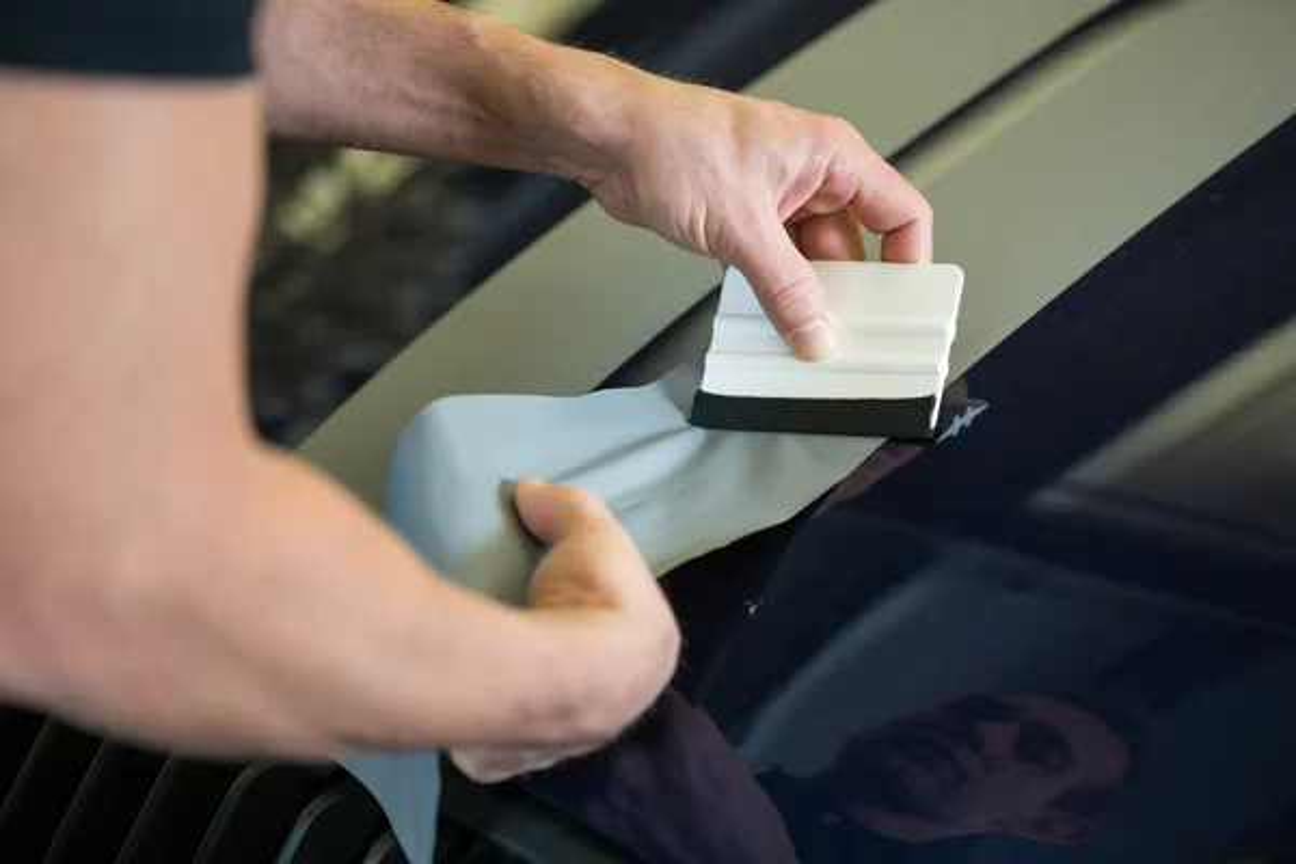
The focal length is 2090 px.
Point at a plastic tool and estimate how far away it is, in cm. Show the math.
Pixel: (860, 366)
Edge pixels: (698, 392), (953, 327)
Span in pixels = √((953 - 698)² + (392 - 327)²) = 263 px
Actual span ≈ 10.5 cm
Distance from the camera = focal length · actual span / span in pixels = 2090 · 10.5 / 263 = 83.4 cm
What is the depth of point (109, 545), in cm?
55.2
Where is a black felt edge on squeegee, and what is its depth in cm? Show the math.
Pixel: (817, 415)
Edge pixels: (692, 411), (932, 422)
Span in pixels = √((932 - 692)² + (422 - 411)²) = 240 px
Actual span ≈ 9.5 cm
Distance from the camera = focal length · actual span / span in pixels = 2090 · 9.5 / 240 = 82.7 cm
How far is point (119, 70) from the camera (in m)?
0.531
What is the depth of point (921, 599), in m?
0.760
